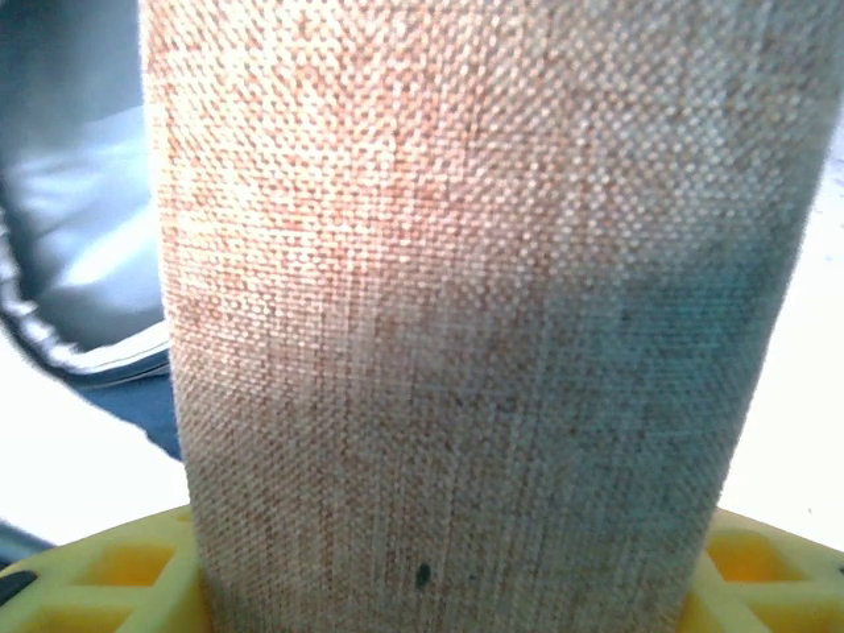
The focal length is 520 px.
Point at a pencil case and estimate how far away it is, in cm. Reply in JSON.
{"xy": [462, 303], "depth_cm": 5.0}
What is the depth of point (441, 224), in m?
0.049
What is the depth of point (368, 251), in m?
0.050
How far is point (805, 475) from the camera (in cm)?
20.8
